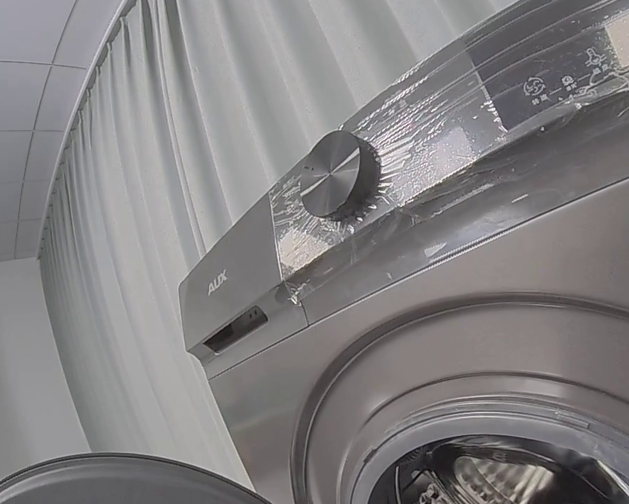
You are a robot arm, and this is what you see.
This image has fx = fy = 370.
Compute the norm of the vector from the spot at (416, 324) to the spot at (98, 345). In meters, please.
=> My estimate is 2.766m.
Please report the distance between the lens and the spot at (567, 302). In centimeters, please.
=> Depth: 16.2cm.
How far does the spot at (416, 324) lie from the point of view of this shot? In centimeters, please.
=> Close to 23.2cm.
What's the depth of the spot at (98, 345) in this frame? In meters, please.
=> That's 2.426m.
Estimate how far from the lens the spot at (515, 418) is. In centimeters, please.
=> Around 18.0cm.
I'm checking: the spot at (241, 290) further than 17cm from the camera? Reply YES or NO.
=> YES
